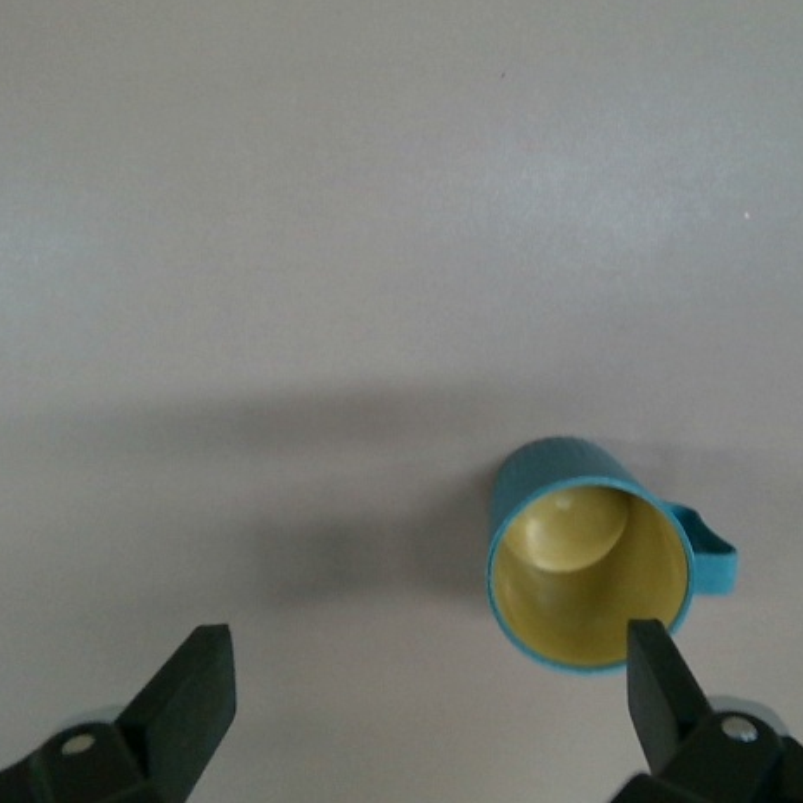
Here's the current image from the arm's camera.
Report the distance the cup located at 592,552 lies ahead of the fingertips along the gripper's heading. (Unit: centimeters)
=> 18.4
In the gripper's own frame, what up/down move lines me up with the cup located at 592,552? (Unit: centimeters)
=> 4.8 down
